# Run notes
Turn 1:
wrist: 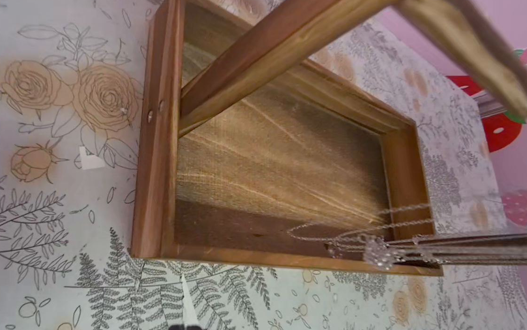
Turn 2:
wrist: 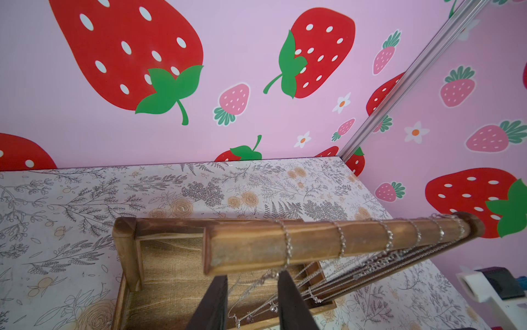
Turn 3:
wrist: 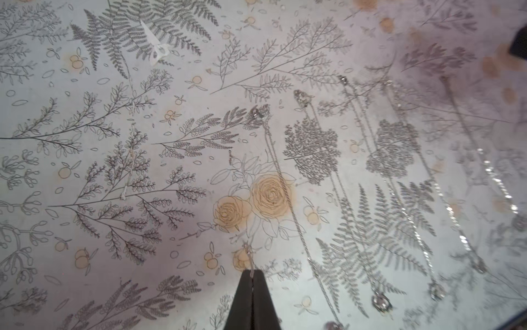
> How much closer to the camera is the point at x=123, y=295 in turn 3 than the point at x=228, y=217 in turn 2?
22.0 cm
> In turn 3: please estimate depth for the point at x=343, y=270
16.5 cm
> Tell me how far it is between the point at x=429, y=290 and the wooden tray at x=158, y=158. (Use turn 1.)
35.9 cm
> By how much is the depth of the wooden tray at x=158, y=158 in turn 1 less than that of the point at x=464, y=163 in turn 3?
3.5 cm
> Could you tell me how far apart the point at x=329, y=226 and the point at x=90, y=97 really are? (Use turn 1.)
21.7 cm
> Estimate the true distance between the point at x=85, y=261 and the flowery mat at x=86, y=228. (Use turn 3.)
2.4 cm
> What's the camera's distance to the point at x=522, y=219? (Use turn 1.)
70.1 cm
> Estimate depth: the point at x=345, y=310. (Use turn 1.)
28.9 cm
